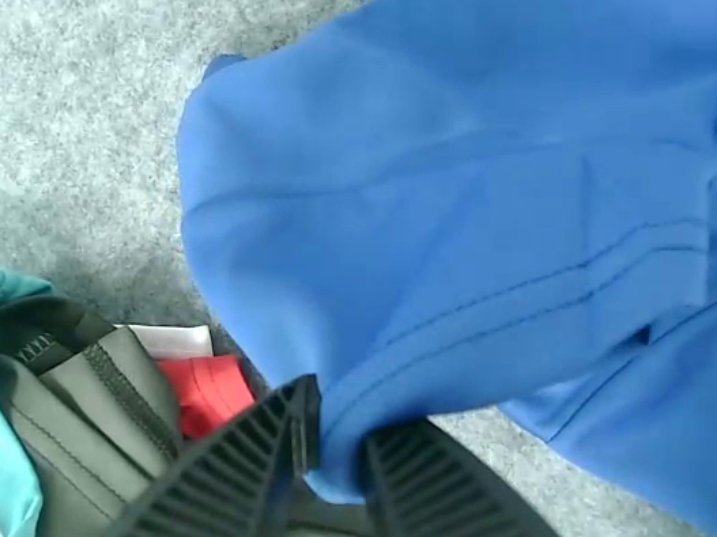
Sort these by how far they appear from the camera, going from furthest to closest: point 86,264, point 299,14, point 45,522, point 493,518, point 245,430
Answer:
1. point 86,264
2. point 299,14
3. point 45,522
4. point 245,430
5. point 493,518

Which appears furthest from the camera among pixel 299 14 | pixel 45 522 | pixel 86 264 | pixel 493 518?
pixel 86 264

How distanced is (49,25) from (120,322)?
0.405 feet

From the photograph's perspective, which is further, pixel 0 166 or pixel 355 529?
pixel 0 166

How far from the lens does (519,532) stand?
83 millimetres

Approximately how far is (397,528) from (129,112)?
21.5 centimetres

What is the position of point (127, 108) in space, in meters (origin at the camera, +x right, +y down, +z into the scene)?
(-0.093, -0.064, 0.250)

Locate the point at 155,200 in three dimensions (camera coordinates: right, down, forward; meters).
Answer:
(-0.083, -0.028, 0.254)

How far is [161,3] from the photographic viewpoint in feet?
0.789

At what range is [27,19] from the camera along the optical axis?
0.252 m

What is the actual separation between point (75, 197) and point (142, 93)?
0.172 feet

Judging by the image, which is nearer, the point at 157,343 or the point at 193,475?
the point at 193,475

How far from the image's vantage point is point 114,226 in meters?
0.258

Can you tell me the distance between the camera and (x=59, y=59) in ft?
0.830

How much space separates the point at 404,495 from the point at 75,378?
0.160 m

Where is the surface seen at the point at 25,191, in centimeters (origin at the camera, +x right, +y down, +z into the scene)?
(-14.1, -3.3, 26.3)

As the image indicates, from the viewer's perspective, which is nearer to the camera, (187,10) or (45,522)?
(45,522)

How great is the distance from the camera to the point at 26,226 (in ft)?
0.875

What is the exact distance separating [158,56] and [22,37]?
6.0cm

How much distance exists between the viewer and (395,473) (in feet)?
0.323

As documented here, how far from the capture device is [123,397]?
0.213 metres

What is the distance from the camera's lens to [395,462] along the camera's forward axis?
0.101 meters

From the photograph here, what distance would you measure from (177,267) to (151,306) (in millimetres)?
21
